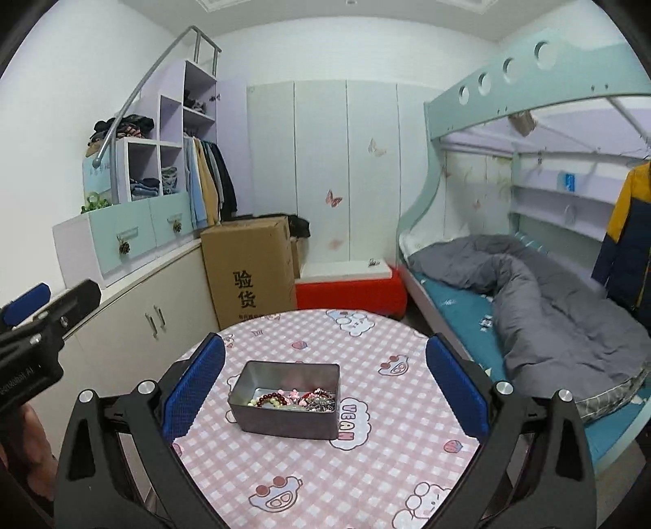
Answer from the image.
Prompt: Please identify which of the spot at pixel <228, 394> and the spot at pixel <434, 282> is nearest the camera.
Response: spot at pixel <228, 394>

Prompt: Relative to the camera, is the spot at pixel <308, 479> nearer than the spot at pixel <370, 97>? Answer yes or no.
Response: yes

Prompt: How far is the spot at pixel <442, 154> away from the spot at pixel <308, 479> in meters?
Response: 2.09

